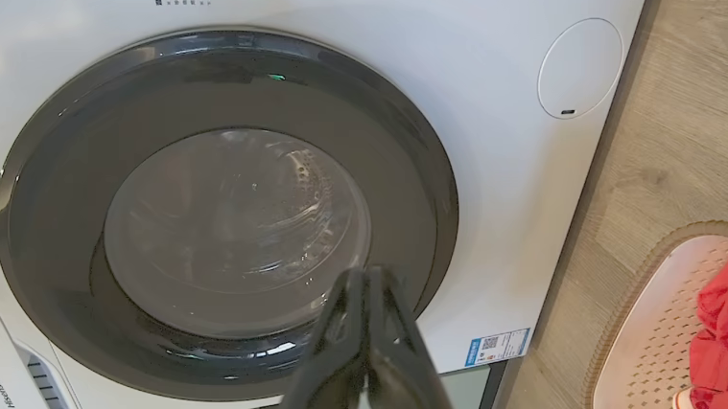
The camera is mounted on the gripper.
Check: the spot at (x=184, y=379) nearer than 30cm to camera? No.
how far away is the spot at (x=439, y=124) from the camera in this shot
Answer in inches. 21.3
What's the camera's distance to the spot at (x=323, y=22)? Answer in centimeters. 45.8
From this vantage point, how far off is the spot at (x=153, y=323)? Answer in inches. 23.0
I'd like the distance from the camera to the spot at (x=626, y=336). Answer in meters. 0.461
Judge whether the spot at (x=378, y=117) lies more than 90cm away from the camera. No.
